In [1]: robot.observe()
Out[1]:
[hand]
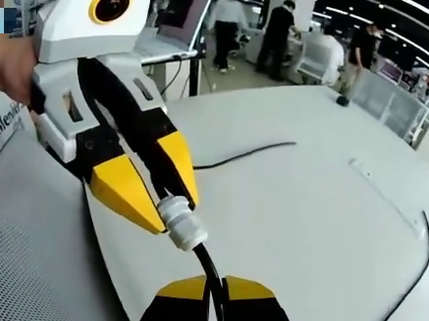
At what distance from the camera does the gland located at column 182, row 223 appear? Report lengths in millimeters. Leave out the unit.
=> 110
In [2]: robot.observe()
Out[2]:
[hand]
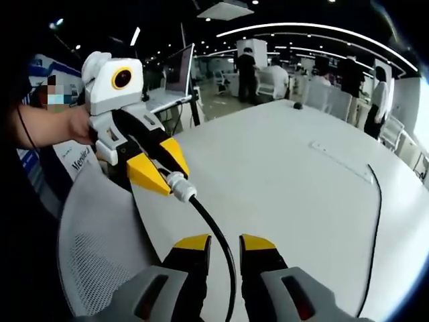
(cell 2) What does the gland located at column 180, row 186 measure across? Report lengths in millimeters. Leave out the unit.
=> 17
